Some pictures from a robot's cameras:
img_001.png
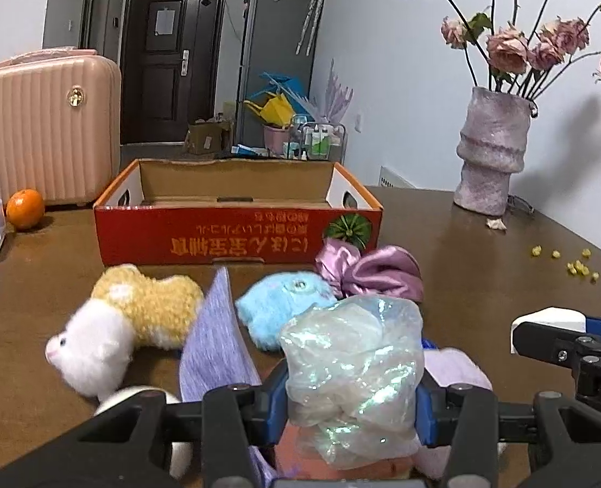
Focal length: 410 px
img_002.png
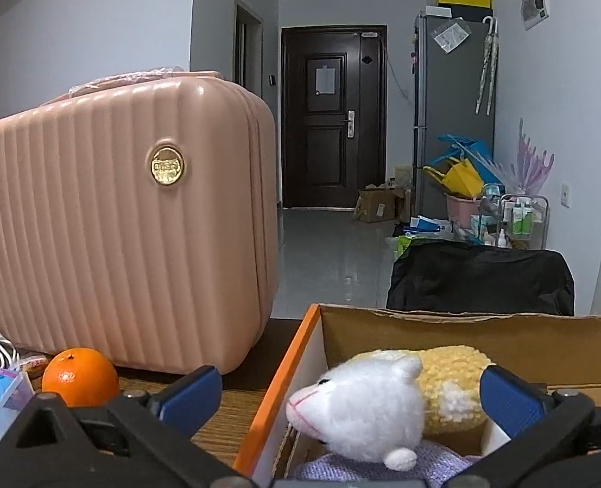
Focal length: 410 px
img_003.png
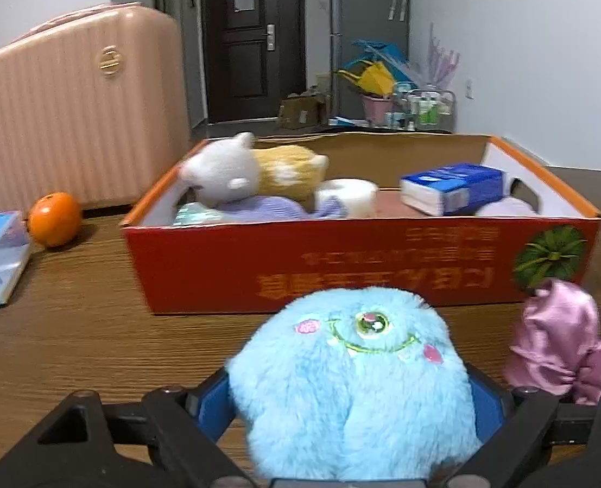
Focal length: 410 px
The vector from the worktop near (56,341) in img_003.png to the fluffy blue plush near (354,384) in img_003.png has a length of 24.9 cm.
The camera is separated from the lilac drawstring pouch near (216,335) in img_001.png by 22.0 cm.
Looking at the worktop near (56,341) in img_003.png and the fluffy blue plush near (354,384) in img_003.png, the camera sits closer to the fluffy blue plush.
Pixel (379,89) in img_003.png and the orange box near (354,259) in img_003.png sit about 244.4 cm from each other.
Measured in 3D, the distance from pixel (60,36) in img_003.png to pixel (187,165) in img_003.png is 24.5 cm.
